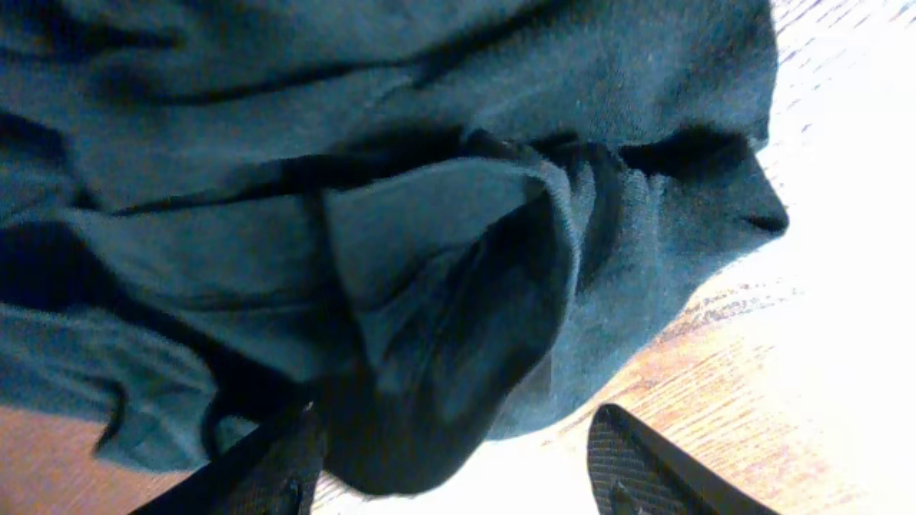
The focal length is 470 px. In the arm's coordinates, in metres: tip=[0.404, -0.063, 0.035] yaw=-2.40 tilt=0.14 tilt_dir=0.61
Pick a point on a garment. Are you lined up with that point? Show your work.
Garment: at (382, 205)
Going straight down, the gripper lands at: (452, 426)
Offset right in the image ≈ -0.012 m
Offset up in the image ≈ 0.048 m
Image right, in the arm's axes = (cos(yaw), sin(yaw)) = (cos(-2.40), sin(-2.40)) = (-0.737, -0.675)
Image up, in the arm's axes = (-sin(yaw), cos(yaw)) = (0.675, -0.737)
Move = offset right × image right + offset up × image up = -0.012 × (-0.737, -0.675) + 0.048 × (0.675, -0.737) = (0.041, -0.027) m
Goal = tip + move = (0.404, -0.063) + (0.041, -0.027) = (0.445, -0.090) m
Distance to move = √(0.041² + (-0.027)²) = 0.049 m
Lined up (within 0.02 m)? 0.049 ≥ 0.02, so no
